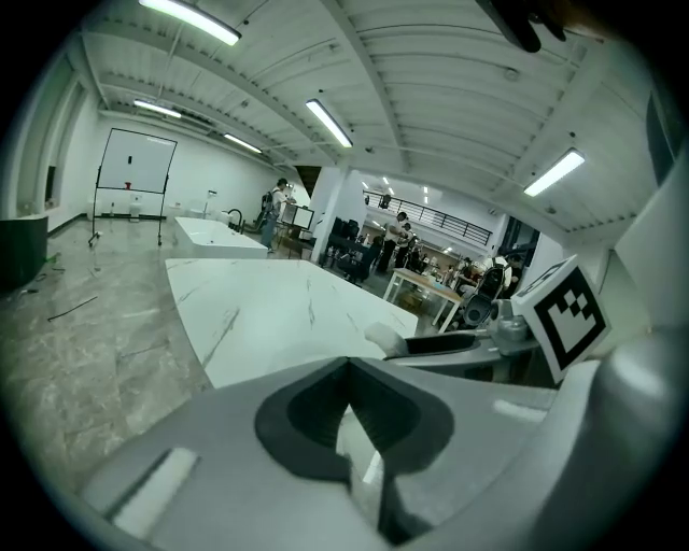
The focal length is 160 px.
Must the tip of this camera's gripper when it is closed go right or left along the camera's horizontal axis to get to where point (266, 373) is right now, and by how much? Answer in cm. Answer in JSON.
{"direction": "left", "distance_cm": 13.3}

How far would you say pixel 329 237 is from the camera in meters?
3.885

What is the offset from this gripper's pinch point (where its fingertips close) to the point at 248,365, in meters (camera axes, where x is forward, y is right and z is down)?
(0.105, -0.164, 0.089)

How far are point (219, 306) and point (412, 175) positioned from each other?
12.668 feet

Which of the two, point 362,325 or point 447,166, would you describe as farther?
point 447,166

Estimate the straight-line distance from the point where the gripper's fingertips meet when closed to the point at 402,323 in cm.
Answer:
51.7

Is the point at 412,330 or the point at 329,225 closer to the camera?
the point at 412,330

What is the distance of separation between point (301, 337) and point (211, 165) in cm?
590.3

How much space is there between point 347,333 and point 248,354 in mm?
243

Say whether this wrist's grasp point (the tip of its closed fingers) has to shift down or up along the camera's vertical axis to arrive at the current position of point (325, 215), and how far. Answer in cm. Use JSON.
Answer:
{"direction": "up", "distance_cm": 162.8}

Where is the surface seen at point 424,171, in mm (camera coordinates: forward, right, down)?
(2879, 1641, -2193)

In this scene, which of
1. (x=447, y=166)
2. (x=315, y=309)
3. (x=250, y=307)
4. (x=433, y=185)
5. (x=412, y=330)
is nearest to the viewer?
(x=250, y=307)

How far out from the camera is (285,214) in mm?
3659

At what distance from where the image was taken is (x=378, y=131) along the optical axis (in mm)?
2277

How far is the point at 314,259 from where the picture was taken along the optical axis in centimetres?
429.3

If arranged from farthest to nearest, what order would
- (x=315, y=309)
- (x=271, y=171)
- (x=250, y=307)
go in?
(x=271, y=171), (x=315, y=309), (x=250, y=307)

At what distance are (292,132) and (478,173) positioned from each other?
4118 mm

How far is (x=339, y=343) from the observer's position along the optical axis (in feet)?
1.173

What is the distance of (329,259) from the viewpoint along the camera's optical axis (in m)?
4.253

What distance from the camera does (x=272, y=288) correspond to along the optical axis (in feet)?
1.602

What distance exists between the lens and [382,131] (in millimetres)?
2238

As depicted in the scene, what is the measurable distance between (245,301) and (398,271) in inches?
81.16

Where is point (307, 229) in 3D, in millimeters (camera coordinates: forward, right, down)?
(3671, -921, -1080)

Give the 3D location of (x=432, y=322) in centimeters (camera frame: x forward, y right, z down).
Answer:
(283.2, 163.6, 89.6)

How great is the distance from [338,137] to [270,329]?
3.252 m

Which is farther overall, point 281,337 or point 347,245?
point 347,245

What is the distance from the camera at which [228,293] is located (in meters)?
0.368
